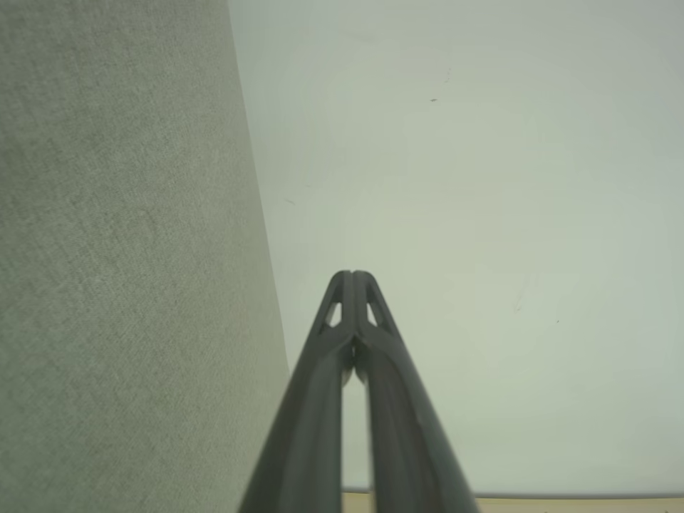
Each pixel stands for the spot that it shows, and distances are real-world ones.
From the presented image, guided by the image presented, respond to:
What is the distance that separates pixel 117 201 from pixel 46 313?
0.06 meters

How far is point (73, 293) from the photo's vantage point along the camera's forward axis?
149 mm

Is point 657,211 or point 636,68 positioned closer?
point 636,68

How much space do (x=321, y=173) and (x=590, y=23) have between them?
400 millimetres

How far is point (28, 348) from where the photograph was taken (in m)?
0.13

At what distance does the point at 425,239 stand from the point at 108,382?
489mm

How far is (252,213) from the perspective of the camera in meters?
0.40

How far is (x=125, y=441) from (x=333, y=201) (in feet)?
1.44

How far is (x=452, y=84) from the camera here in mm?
486

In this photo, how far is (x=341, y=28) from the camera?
49.0 centimetres

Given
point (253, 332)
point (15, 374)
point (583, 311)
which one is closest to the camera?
point (15, 374)

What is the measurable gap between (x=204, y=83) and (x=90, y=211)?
0.525 feet

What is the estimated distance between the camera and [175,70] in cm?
22.7

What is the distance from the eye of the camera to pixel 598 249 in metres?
0.55

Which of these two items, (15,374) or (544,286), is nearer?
(15,374)

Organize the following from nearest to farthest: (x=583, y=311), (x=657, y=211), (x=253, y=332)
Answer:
(x=253, y=332) < (x=657, y=211) < (x=583, y=311)

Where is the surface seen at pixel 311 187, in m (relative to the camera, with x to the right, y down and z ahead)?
(-0.049, -0.110, 0.558)

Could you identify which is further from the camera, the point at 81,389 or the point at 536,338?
the point at 536,338

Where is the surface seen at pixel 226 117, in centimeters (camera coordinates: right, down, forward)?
(-10.5, -12.6, 31.7)

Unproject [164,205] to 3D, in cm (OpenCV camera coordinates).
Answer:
(-11.0, -3.2, 21.5)

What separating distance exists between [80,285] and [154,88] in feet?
0.41

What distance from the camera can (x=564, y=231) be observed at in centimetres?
54.6

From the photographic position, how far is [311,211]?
57.3cm
